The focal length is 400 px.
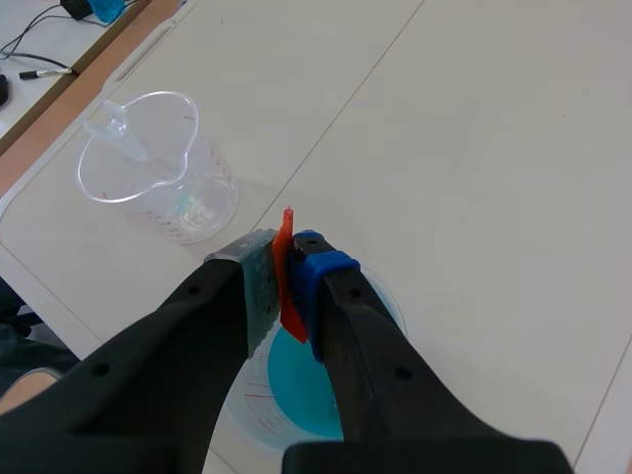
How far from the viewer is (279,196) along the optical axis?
0.32 meters

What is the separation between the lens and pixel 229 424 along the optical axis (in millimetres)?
260

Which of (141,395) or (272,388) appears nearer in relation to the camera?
(141,395)

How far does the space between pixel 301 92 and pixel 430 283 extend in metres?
0.21

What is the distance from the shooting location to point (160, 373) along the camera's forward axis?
70 millimetres

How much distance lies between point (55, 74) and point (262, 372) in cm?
89.5

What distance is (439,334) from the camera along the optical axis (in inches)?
9.82

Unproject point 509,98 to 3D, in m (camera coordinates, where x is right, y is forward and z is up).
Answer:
(0.151, 0.306, 0.108)

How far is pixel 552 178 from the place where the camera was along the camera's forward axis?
0.27 metres

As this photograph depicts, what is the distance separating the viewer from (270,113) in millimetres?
366

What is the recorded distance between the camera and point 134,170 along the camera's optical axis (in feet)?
1.05

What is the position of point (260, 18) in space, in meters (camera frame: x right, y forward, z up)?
(-0.059, 0.427, 0.234)

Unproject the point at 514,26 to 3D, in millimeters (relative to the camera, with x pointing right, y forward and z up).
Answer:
(169, 333, 180)

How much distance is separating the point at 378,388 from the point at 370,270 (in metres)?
0.22

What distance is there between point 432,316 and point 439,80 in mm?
199

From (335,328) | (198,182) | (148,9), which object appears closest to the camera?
(335,328)

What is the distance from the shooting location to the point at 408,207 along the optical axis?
291mm

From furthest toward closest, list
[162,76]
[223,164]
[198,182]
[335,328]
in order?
1. [162,76]
2. [223,164]
3. [198,182]
4. [335,328]

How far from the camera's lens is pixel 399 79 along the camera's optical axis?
34.2 cm

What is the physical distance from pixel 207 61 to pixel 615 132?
37.2 centimetres

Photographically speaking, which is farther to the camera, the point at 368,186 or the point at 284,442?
the point at 368,186

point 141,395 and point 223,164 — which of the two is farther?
point 223,164

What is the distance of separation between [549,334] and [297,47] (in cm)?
33.2
